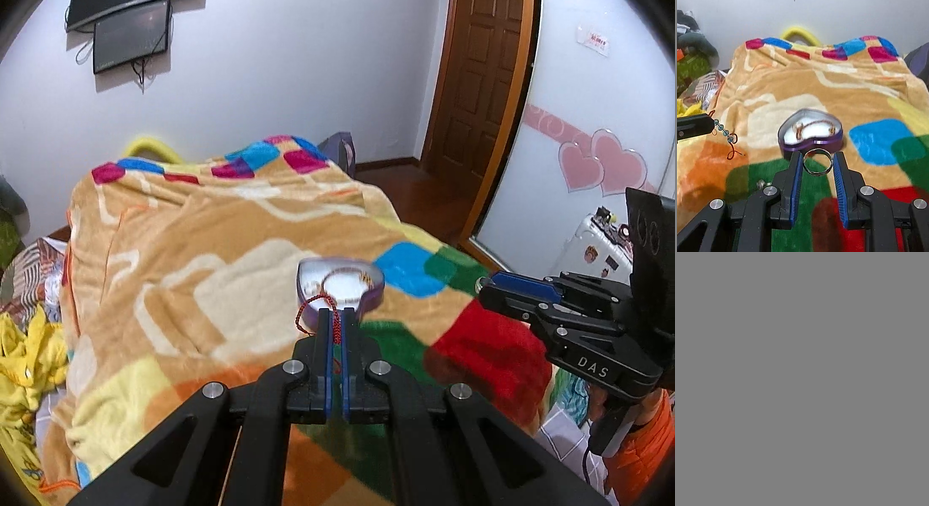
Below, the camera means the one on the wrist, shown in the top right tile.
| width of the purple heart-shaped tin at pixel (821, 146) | 10 cm. |
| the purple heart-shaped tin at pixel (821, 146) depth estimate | 26 cm. |
